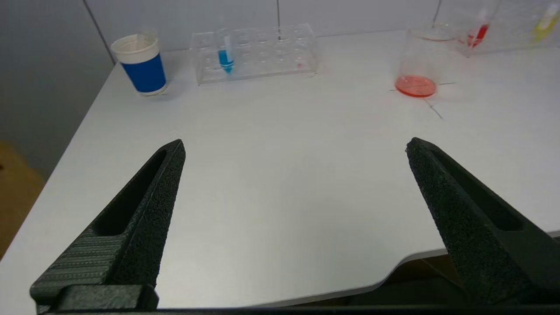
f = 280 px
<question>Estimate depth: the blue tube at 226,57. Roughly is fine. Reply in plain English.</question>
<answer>The camera is separated from the blue tube at 226,57 by 53 cm.</answer>
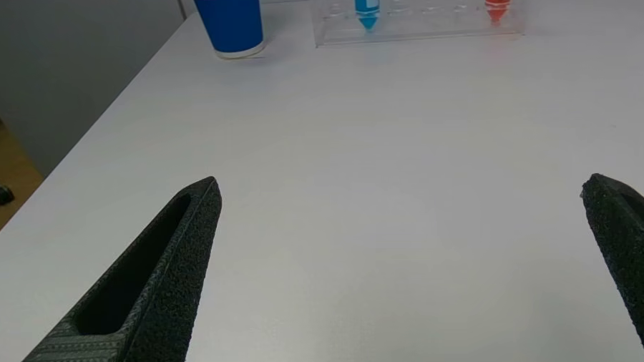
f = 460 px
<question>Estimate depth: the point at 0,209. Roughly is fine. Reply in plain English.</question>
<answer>The camera is separated from the point at 0,209 by 169 cm.</answer>
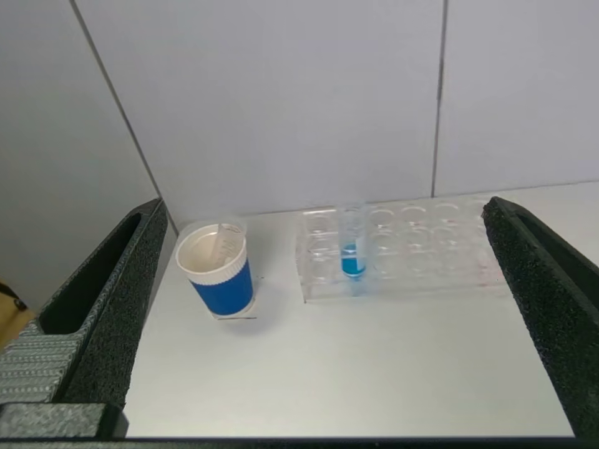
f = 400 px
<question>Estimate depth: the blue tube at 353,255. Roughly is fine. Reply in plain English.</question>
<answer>The camera is separated from the blue tube at 353,255 by 45 cm.</answer>
